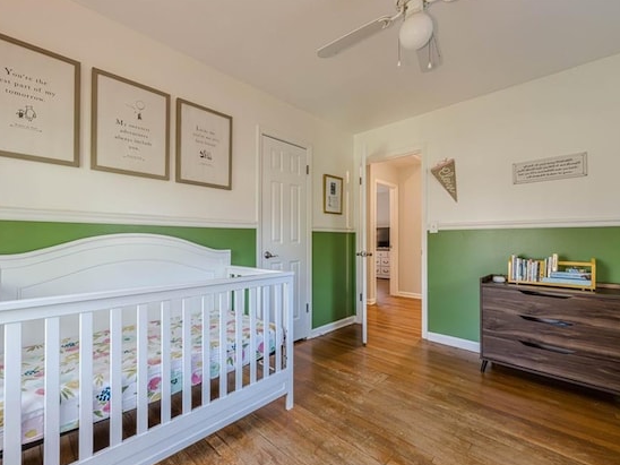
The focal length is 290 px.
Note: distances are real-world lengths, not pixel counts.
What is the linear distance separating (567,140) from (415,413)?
2.34 meters

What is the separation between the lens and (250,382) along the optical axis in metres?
1.68

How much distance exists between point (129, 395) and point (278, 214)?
188 cm

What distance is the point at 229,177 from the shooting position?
237 centimetres

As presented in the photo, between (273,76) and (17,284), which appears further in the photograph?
(273,76)

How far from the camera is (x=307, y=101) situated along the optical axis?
112 inches

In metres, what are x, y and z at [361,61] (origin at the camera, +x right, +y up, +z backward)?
(0.37, 1.26, -2.20)

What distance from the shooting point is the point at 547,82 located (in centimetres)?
247

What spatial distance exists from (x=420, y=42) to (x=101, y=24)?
1.83m

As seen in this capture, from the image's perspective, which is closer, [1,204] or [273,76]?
[1,204]

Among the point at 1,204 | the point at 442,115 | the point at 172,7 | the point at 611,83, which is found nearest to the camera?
the point at 1,204

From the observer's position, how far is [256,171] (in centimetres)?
260

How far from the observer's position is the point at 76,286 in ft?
5.16

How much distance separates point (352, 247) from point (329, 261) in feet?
1.52

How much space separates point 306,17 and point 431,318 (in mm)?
2831

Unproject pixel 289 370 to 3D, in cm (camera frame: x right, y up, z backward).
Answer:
(-14, -87, -184)

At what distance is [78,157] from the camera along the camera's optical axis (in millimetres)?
1611

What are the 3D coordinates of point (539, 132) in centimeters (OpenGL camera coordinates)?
(188, 82, -251)

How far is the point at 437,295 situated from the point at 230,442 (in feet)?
7.67

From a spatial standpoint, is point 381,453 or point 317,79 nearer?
point 381,453

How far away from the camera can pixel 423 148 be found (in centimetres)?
315

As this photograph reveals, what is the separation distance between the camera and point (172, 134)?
6.63ft

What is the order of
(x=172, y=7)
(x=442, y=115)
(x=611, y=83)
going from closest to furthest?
(x=172, y=7) → (x=611, y=83) → (x=442, y=115)
